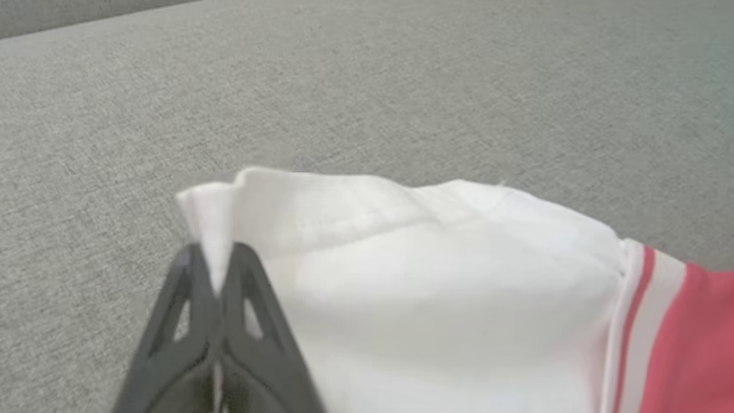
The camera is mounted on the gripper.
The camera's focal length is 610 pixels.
For the surface at column 420, row 153 and the surface at column 45, row 247, whose distance to the camera is larger?
surface at column 420, row 153

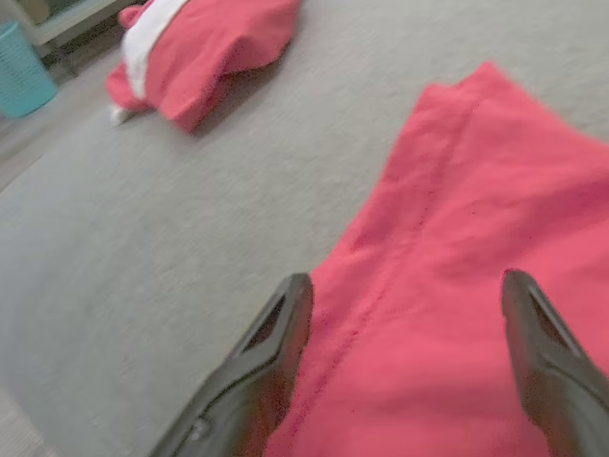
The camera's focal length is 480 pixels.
For the teal basket at pixel column 3, row 67 and the surface at column 597, row 195, whose distance to the camera is larger?
teal basket at pixel column 3, row 67

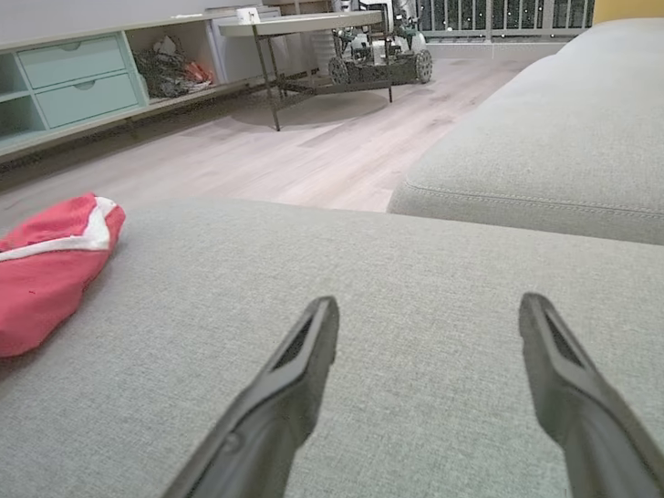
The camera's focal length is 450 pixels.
For the surface at column 611, row 468 and the surface at column 223, row 74, whose distance to the camera is larger?
surface at column 223, row 74

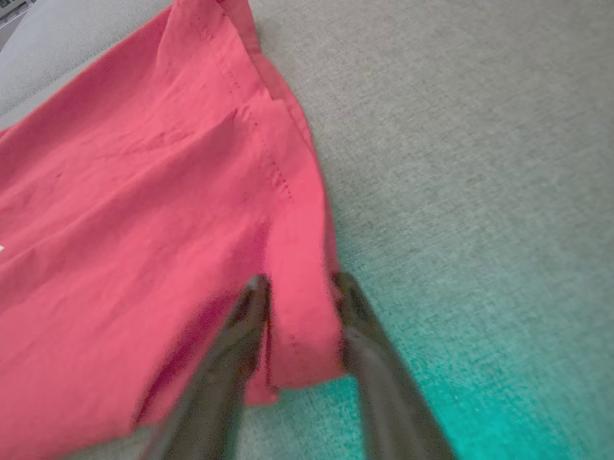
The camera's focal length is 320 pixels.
For the surface at column 542, row 432 and the garment at pixel column 77, row 255, whose distance to the camera is larger?
garment at pixel column 77, row 255

